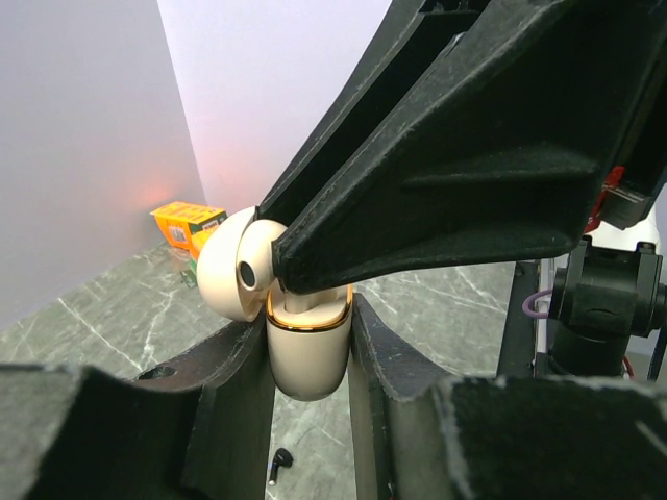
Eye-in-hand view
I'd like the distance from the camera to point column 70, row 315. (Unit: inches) About 25.4 inches.
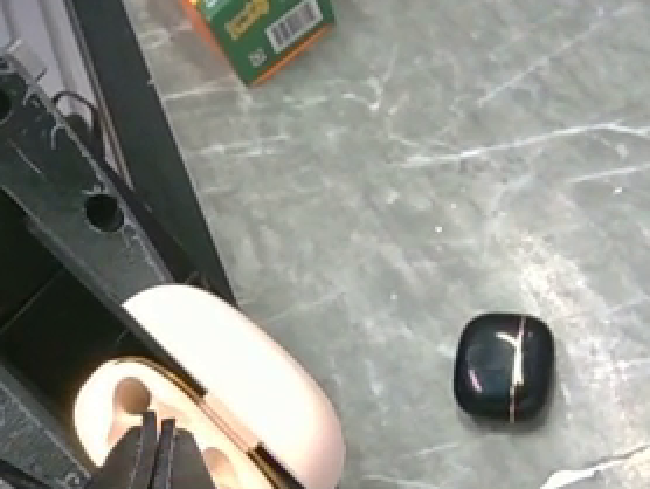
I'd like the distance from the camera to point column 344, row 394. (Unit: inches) About 18.9 inches.
